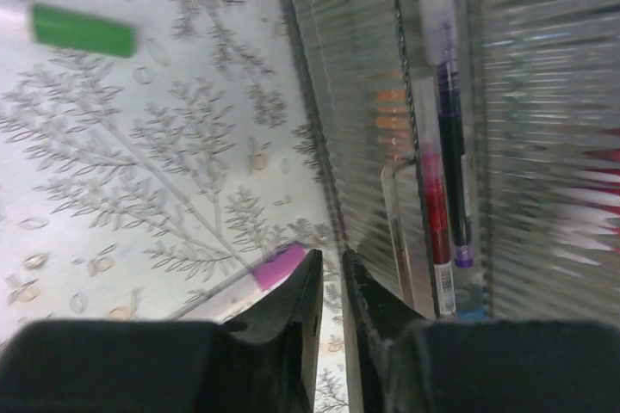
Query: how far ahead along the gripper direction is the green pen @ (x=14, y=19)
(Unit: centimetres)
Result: 4.4
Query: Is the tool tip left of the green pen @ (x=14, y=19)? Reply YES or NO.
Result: NO
